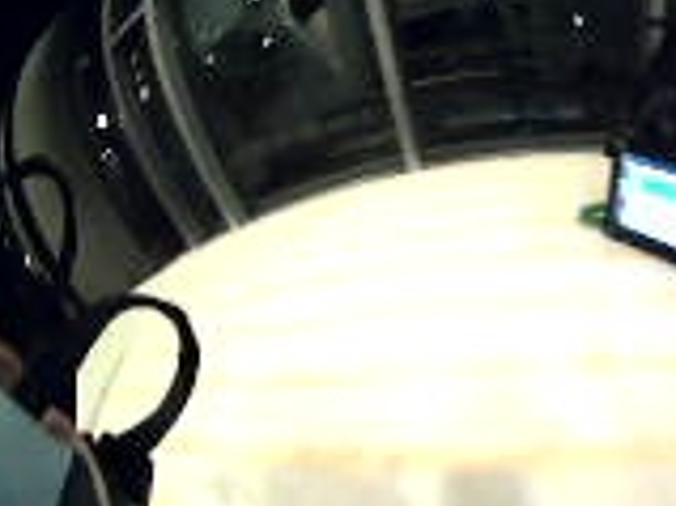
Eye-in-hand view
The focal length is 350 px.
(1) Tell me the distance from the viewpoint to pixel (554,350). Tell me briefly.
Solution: That's 18.8 cm.
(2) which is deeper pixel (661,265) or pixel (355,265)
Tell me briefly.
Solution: My answer is pixel (355,265).
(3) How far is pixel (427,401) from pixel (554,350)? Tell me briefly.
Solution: Roughly 9.2 cm.
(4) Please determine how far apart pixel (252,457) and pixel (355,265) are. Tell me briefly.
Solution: ~21.3 cm
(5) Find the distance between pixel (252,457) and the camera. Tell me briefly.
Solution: I'd estimate 22.5 cm.
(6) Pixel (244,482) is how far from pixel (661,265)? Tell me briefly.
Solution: About 37.6 cm.
